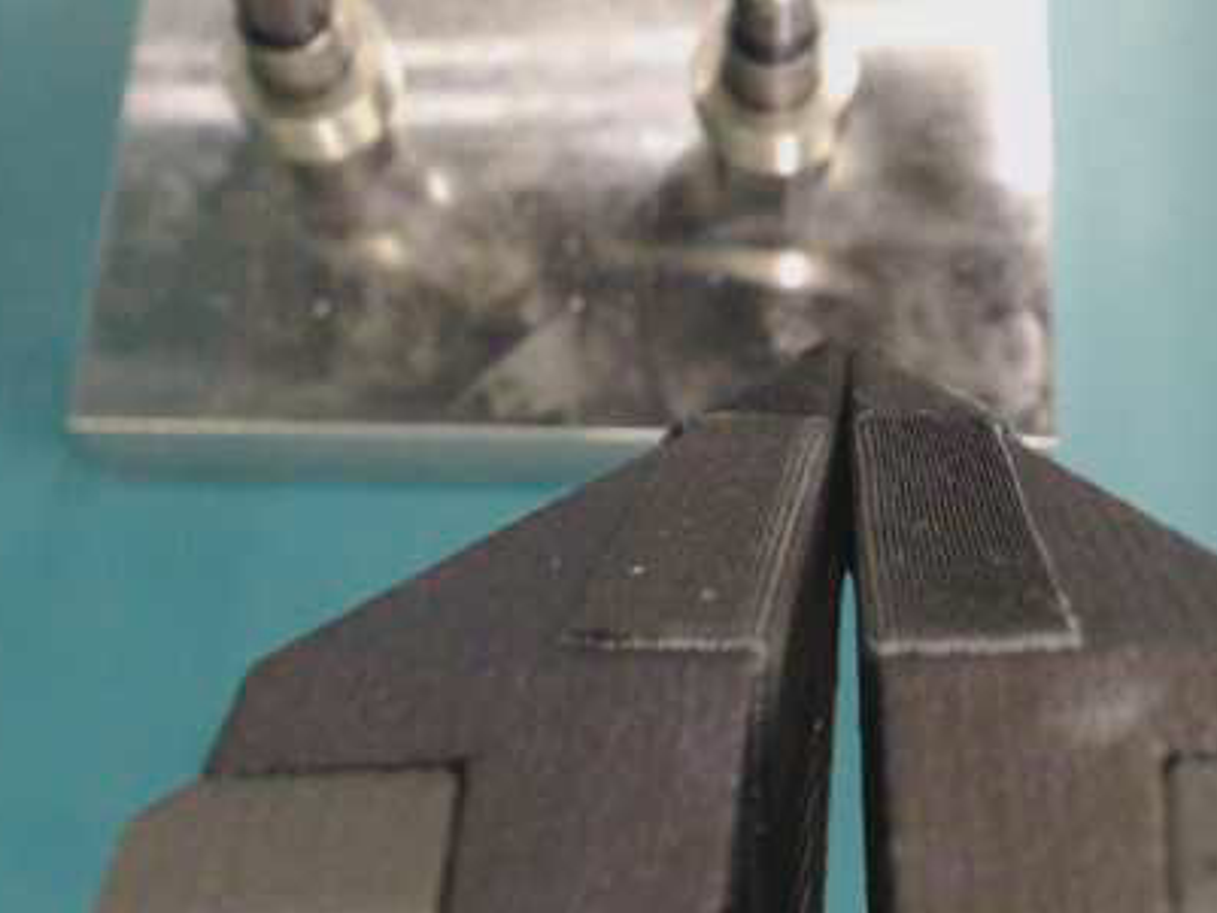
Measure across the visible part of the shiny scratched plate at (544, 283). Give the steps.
True size ≈ 14.8 cm
Edge pixels: (118, 170), (1049, 198)
Size in pixels = √((1049 − 118)² + (198 − 170)²) = 931 px
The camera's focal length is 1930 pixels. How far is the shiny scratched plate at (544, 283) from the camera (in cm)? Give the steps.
Distance = focal length × true size ÷ size in pixels = 1930 × 14.8 ÷ 931 = 30.7 cm
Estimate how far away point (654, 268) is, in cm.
30.2
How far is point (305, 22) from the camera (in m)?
0.270
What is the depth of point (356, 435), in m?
0.289
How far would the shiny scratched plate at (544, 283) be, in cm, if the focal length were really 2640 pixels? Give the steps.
Distance = focal length × true size ÷ size in pixels = 2640 × 14.8 ÷ 931 = 42.0 cm
